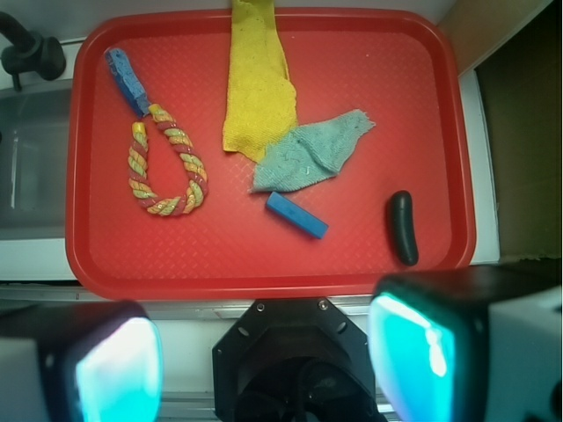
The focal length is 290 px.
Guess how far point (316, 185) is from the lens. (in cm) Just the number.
29.9
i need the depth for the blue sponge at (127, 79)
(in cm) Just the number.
27.8
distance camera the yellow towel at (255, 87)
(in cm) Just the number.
29.1
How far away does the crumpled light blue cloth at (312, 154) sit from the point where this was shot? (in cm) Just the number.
28.7
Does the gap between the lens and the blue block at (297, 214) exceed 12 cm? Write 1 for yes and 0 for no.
1
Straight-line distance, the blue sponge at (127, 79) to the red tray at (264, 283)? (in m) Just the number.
0.242
